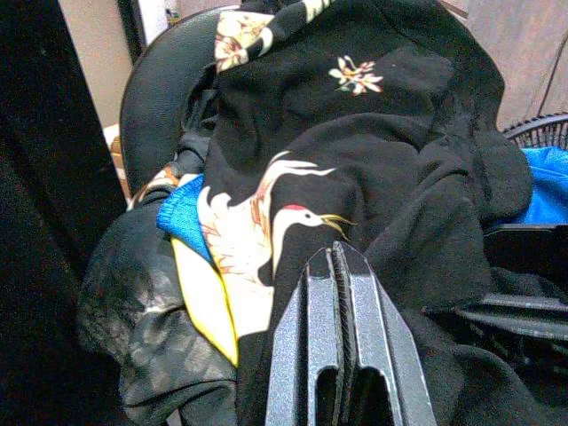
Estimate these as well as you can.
Q: What's the front-to-back distance from the spot at pixel (309, 262) to the spot at pixel (480, 318), relative to the camera?
A: approximately 20 millimeters
Q: Looking at this photo, would you say the spot at pixel (540, 143) is nearer to the camera than the spot at pixel (219, 95)? Answer yes or no.
A: no
Q: Report the depth value at the spot at pixel (348, 36).
A: approximately 296 millimeters
Q: What is the depth value of the spot at pixel (318, 347)?
A: approximately 62 millimeters
Q: Please compute the straight-line distance between the spot at pixel (348, 36) and the spot at pixel (480, 318).
A: approximately 258 millimeters
Q: So is the spot at pixel (447, 125) further from the camera than 220 millimeters, would you say? Answer yes or no.
A: yes
